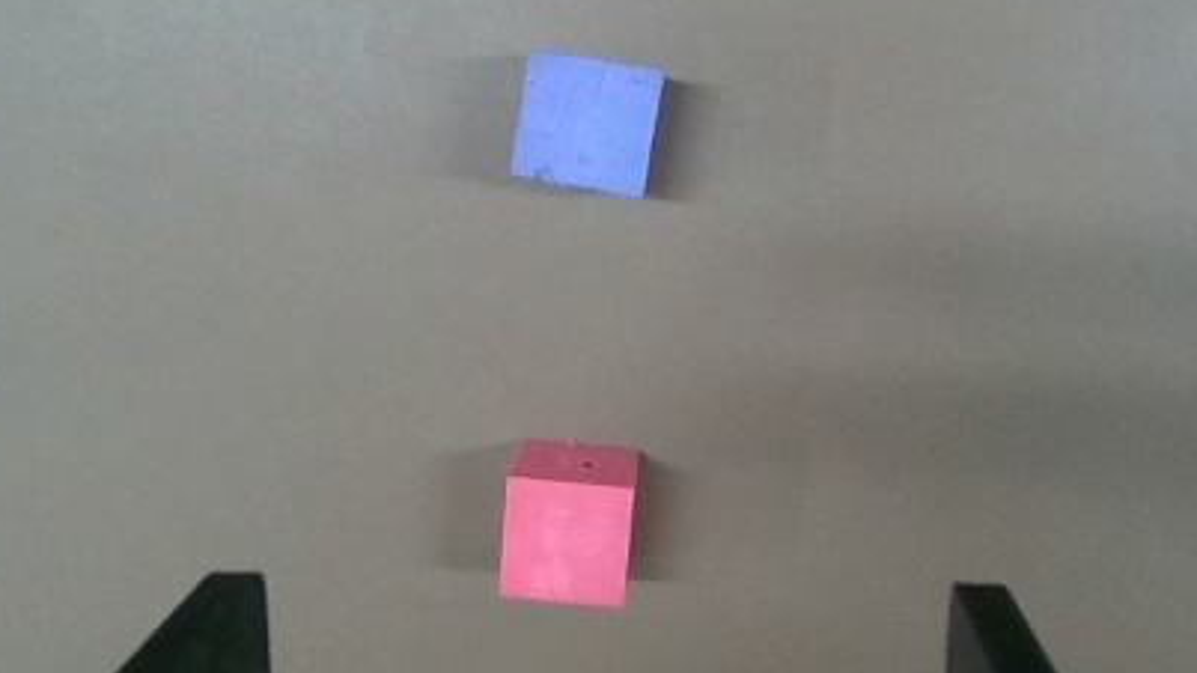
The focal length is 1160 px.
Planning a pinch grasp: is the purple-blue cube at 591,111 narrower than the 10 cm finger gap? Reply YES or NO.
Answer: YES
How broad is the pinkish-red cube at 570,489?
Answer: 5.8 cm
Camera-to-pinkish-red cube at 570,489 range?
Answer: 53.8 cm
